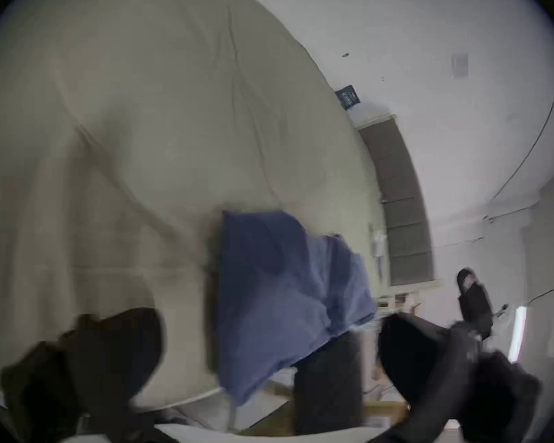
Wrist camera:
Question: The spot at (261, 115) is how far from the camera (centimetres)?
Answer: about 22.3 centimetres

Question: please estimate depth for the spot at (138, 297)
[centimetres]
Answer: about 9.0 centimetres

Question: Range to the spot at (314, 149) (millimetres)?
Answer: about 355 millimetres

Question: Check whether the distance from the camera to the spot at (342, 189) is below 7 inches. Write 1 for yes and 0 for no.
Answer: 0

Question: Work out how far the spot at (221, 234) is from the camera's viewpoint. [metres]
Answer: about 0.145 metres

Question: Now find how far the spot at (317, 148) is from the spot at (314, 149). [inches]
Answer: about 0.8 inches

